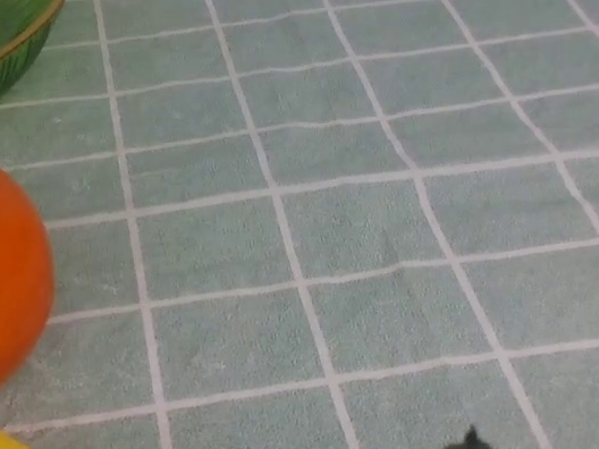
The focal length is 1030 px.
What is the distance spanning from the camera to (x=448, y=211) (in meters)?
0.350

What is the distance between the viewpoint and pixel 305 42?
17.17 inches

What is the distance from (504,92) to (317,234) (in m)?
0.109

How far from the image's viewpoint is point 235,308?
313mm

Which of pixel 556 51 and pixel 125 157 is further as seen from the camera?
pixel 556 51

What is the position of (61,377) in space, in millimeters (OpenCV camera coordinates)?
(-69, 44, 292)

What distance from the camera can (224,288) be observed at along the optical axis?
1.051ft

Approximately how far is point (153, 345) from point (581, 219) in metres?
0.146

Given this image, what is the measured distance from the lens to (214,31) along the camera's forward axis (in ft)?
1.456

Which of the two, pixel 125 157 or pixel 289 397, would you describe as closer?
pixel 289 397

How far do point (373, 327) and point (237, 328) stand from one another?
40 millimetres

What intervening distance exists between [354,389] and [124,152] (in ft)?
0.452

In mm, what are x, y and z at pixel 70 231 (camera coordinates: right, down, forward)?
(-77, 2, 340)

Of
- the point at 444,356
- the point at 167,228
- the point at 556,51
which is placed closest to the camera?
the point at 444,356

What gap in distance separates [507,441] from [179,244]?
0.122 metres

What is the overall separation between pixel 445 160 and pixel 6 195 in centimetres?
16.3

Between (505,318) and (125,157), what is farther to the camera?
(125,157)

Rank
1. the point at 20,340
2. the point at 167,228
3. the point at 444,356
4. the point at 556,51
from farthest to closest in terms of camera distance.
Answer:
the point at 556,51
the point at 167,228
the point at 444,356
the point at 20,340

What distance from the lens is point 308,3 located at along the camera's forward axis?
0.461 meters

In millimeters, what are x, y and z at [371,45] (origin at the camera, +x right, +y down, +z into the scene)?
(29, -73, 432)

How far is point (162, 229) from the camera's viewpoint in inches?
13.45

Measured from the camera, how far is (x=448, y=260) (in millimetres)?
332

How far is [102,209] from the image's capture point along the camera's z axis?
350 millimetres
